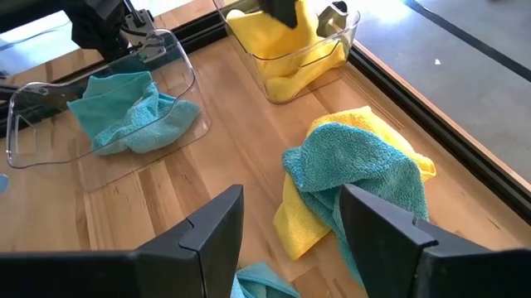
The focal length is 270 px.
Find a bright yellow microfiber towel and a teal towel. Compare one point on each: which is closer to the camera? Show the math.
Bright yellow microfiber towel: at (301, 228), depth ≈ 32.2 cm
Teal towel: at (131, 117), depth ≈ 41.0 cm
Depths: 32.2 < 41.0
Answer: bright yellow microfiber towel
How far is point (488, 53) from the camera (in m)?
1.562
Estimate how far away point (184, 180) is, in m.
0.403
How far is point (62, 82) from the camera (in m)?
0.556
